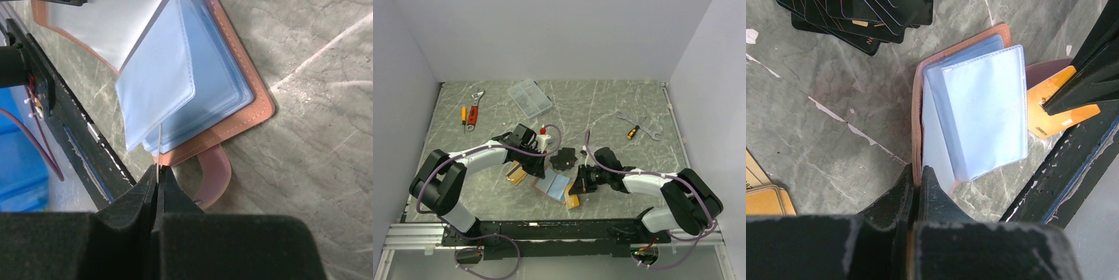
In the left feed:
the spot at (356, 62) z-depth	9.3 centimetres
d(the open card holder at (255, 99), the spot at (356, 62))	4.1 centimetres
lens-to-open card holder at (255, 99) distance	12.1 centimetres
